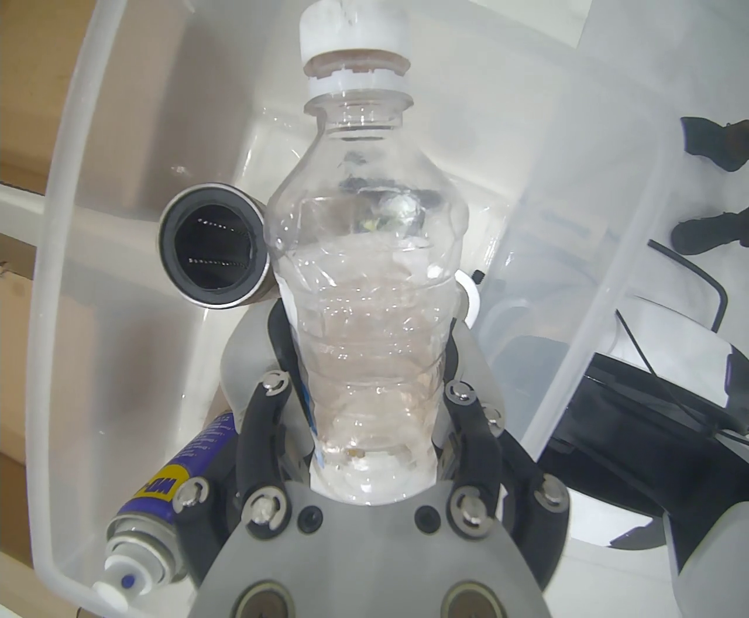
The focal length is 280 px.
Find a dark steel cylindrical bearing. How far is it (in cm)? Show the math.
Position in the image: (212, 245)
Edges: (205, 184), (221, 308)
Size in the image = √((221 - 205)² + (308 - 184)²) = 125 px
True size ≈ 5.1 cm
Depth = focal length × true size / size in the image = 280 × 5.1 / 125 = 11.4 cm
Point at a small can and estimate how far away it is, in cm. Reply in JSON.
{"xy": [144, 559], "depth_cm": 10.5}
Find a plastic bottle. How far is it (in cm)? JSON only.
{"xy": [365, 226], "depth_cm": 7.7}
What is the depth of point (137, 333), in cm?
13.7
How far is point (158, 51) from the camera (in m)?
0.098
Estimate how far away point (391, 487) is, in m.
0.111
